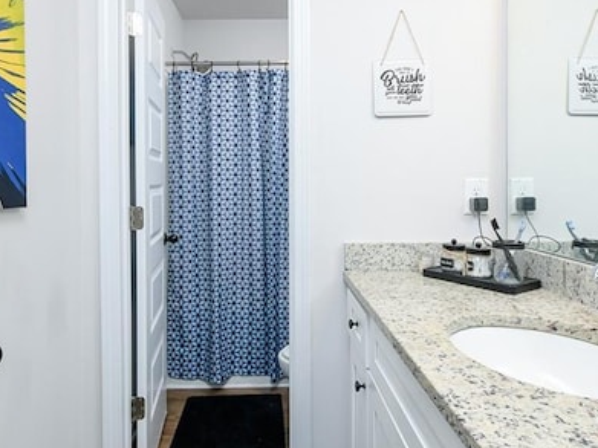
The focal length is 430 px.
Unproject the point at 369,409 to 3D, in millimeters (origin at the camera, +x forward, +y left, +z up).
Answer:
(1171, -192, -495)

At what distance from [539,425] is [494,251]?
93 centimetres

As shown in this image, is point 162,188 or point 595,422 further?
point 162,188

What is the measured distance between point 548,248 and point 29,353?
1559 millimetres

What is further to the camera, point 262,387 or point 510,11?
point 262,387

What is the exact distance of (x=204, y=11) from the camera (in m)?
2.72

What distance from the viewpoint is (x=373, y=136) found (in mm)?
1493

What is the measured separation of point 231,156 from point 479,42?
145 centimetres

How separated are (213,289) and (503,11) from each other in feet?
6.43

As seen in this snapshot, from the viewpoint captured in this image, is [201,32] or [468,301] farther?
[201,32]

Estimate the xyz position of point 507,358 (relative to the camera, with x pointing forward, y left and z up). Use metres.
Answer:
(0.95, -0.46, -0.30)

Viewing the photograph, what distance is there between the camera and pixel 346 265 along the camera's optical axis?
1.51 meters

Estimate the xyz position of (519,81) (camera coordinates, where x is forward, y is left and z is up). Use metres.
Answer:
(1.40, -0.76, 0.49)

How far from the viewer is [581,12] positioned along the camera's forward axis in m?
1.13

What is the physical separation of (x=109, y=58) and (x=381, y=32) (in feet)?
3.10

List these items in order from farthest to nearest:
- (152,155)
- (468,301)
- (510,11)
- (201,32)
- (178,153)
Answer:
(201,32)
(178,153)
(152,155)
(510,11)
(468,301)

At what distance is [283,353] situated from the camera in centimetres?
217

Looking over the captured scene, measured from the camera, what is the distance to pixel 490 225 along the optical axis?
1.53 meters

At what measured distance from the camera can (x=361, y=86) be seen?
4.83 feet

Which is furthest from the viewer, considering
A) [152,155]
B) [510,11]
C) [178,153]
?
[178,153]

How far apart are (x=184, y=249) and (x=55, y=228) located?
1114 mm

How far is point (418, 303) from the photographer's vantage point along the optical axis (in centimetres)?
110

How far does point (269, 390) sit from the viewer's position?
8.27ft
